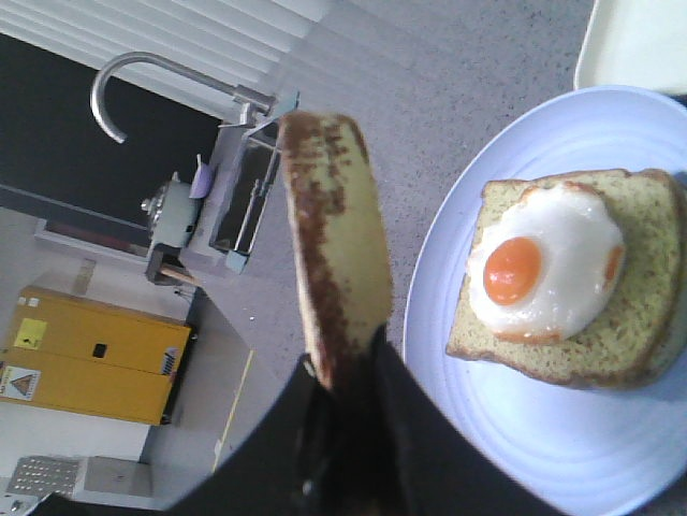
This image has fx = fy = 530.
camera-to-point (433, 77) distance (inches): 20.7
camera-to-point (248, 84) distance (inches): 60.6
camera-to-point (493, 414) distance (inches): 12.1
camera-to-point (410, 104) distance (inches): 21.8
camera-to-point (619, 326) distance (inches): 9.0
camera-to-point (210, 200) distance (inches): 68.4
sensor-to-point (678, 454) distance (inches): 8.3
